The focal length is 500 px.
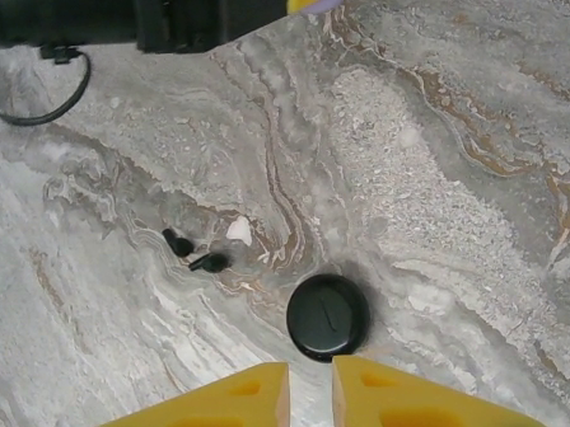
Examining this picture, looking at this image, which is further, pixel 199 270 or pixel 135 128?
pixel 135 128

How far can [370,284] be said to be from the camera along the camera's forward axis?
0.935 ft

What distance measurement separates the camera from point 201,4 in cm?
21.1

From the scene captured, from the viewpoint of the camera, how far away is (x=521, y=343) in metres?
0.24

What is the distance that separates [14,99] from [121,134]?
0.570ft

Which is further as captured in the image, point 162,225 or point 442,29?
point 162,225

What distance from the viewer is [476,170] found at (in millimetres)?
263

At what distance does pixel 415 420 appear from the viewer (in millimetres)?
71

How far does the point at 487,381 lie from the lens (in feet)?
0.81

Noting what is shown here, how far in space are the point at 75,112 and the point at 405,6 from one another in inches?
12.05

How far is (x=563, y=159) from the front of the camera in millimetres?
242

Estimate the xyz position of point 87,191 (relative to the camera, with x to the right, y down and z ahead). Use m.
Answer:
(-0.167, -0.019, 0.425)

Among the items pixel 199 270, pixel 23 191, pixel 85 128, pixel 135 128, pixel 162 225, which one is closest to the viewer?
pixel 199 270

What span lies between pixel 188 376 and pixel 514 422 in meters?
0.30

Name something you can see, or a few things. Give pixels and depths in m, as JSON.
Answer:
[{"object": "black disc", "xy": [327, 317], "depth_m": 0.273}, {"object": "table", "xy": [507, 142], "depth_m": 0.257}]

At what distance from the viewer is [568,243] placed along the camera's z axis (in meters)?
0.24

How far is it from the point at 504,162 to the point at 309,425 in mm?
184

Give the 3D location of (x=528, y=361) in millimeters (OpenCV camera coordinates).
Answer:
(118, 72, 237)
